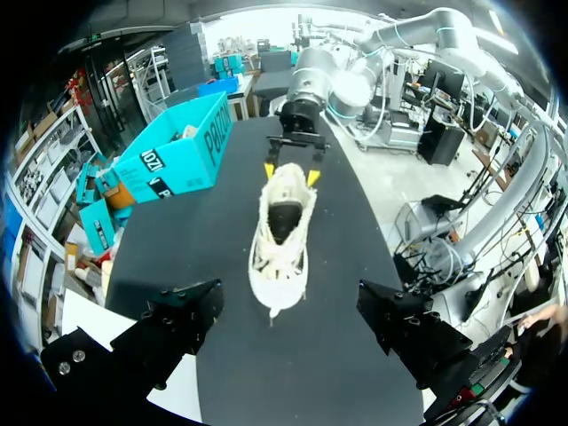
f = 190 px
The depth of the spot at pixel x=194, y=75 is 1.124 m.
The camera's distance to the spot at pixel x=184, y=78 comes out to 1.111 m.
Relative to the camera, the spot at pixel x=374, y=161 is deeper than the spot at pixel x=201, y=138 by 1.311 m.
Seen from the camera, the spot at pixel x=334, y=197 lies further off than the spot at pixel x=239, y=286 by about 0.113 m.
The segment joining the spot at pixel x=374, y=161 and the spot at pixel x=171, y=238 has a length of 1.825 m.
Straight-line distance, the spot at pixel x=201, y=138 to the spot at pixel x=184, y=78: 1.520 m.
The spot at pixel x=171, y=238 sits 0.370 m from the camera.
